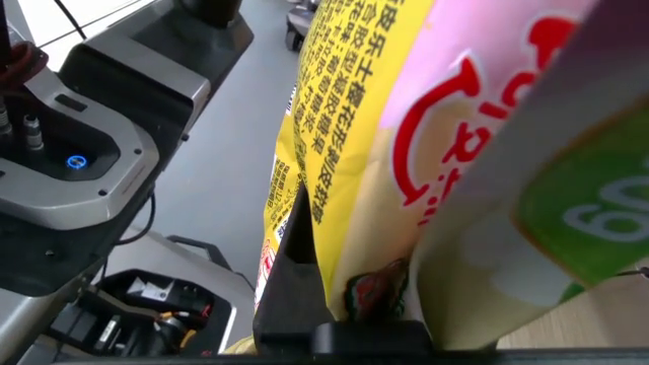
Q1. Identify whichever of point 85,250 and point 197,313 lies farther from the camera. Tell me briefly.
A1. Point 197,313 lies farther out.

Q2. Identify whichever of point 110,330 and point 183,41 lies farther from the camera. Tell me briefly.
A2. Point 110,330 lies farther out.

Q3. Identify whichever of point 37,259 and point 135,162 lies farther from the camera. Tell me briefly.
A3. Point 135,162 lies farther out.

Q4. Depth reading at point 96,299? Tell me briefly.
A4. About 76.1 centimetres.

